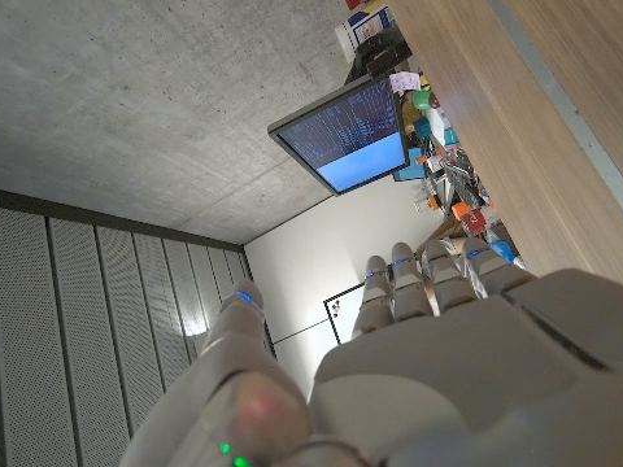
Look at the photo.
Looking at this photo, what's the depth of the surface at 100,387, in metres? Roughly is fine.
1.31 metres.
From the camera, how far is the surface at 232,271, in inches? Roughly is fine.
The camera is 98 inches from the surface at 232,271.
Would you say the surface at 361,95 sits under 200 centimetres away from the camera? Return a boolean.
True
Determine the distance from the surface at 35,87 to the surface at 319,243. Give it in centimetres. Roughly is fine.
approx 185 centimetres
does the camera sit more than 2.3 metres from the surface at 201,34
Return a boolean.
False
